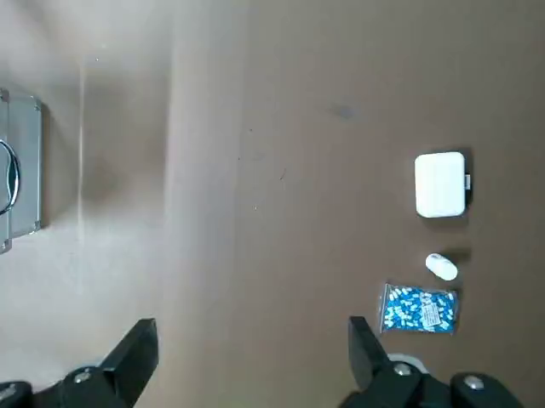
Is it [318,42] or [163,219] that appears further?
[163,219]

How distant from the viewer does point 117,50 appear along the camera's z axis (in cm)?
57.6

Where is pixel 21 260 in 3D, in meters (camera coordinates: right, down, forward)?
(-0.495, 0.108, 0.642)

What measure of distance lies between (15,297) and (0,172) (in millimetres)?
283

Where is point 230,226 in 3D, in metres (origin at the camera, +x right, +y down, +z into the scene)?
(-0.080, 0.039, 0.612)

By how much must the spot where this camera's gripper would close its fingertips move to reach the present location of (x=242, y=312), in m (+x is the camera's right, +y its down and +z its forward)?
(-0.052, 0.152, 0.479)

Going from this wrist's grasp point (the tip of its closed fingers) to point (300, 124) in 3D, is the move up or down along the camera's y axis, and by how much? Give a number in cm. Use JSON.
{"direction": "up", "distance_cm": 19.7}

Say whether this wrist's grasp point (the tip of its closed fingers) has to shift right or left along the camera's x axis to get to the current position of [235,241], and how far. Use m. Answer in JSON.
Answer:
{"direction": "left", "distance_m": 0.063}

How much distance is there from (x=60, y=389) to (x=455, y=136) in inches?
24.92

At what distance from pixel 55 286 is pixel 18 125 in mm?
311

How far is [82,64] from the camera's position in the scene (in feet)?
1.910

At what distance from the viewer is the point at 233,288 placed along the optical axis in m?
0.629

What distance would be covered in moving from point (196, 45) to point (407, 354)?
691 mm

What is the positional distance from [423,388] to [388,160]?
1.749 ft

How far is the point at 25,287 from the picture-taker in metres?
0.650

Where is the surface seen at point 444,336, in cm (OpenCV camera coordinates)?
(32.6, 24.9, 62.3)

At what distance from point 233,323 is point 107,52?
0.549 m

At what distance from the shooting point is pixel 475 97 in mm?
560

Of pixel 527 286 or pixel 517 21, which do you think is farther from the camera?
pixel 527 286

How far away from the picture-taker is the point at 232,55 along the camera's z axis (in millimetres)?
568

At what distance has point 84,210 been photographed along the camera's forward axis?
0.622 m

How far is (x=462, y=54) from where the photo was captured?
552 mm

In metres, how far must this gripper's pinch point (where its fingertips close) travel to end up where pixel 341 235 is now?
0.468

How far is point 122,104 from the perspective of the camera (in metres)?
0.589
